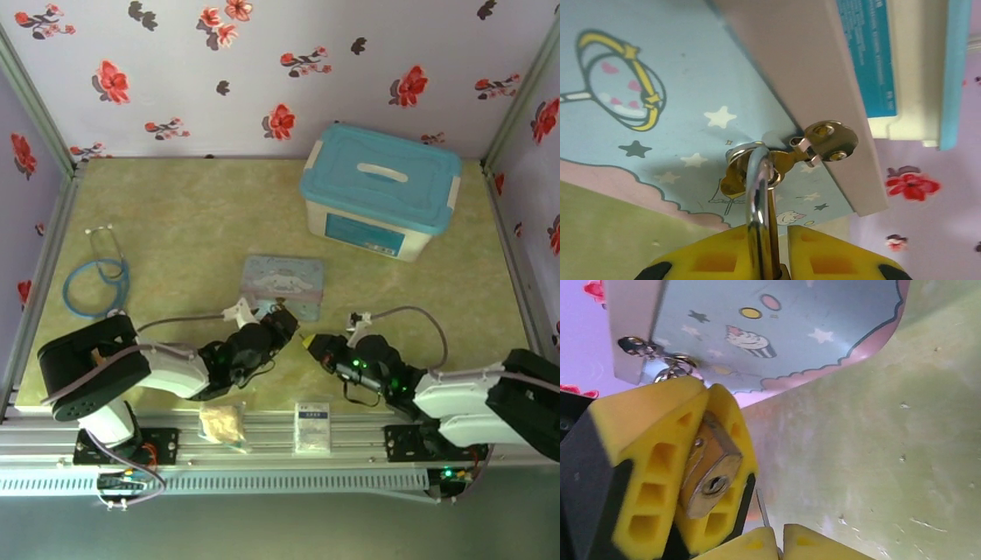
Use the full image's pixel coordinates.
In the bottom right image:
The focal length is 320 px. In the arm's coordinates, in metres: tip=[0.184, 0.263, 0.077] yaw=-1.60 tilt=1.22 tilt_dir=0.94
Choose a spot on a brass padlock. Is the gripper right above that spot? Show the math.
Brass padlock: at (709, 467)
Going straight down, the gripper lands at: (941, 519)
Gap right in the image ≈ -0.016 m
Gap up in the image ≈ 0.023 m
Image right, in the arm's axes = (cos(yaw), sin(yaw)) = (cos(-1.60), sin(-1.60)) = (-0.029, -1.000)
Image up, in the arm's axes = (-sin(yaw), cos(yaw)) = (1.000, -0.029)
Move = gap right × image right + gap up × image up = -0.016 × (-0.029, -1.000) + 0.023 × (1.000, -0.029) = (0.023, 0.015) m
Target = tip + move = (0.184, 0.263) + (0.023, 0.015) = (0.207, 0.278) m
Length of the move = √(0.023² + 0.015²) = 0.027 m
Lined up (within 0.02 m)? 0.027 ≥ 0.02, so no
